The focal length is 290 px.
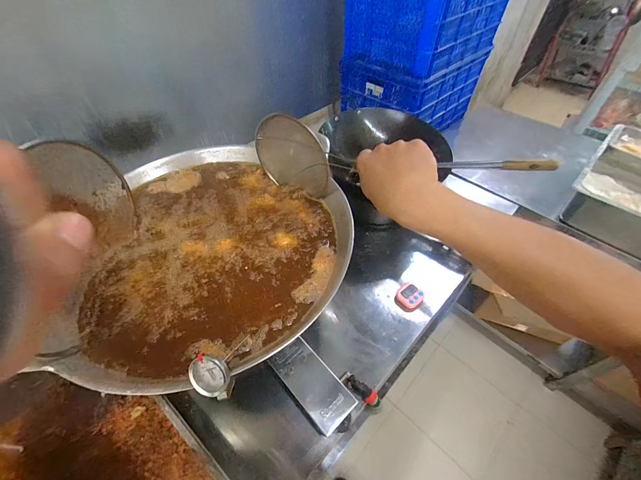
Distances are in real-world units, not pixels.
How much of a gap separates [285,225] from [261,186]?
0.144 m

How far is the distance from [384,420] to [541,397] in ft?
2.590

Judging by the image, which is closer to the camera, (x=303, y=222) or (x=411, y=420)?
(x=303, y=222)

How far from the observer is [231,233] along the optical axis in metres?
0.557

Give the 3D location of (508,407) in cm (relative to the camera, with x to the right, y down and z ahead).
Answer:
(93.0, 83.0, 142.1)

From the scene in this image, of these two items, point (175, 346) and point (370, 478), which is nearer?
point (175, 346)

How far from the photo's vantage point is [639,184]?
37.60 inches

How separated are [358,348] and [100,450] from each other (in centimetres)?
55.1

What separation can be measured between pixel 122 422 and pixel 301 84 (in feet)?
4.158

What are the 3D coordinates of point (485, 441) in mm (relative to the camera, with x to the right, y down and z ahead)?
(748, 915, 1300)

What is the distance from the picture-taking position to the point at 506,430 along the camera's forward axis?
4.273 ft

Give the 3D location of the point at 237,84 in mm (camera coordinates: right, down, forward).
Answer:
(-315, -593, 1092)

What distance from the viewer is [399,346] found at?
2.272ft

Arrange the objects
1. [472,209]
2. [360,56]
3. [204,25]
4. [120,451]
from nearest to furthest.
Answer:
[472,209]
[120,451]
[204,25]
[360,56]

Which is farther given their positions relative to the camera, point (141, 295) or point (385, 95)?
point (385, 95)

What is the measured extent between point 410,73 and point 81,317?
1.155m

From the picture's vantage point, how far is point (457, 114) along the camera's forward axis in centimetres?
136.6

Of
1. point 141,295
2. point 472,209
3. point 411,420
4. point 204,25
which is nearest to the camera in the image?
point 472,209

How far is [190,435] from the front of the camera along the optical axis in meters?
0.461

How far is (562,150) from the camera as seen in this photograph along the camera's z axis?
1079 mm

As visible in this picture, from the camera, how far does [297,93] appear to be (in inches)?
49.16

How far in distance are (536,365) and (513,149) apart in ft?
3.530

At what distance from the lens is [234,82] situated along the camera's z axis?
3.534 ft
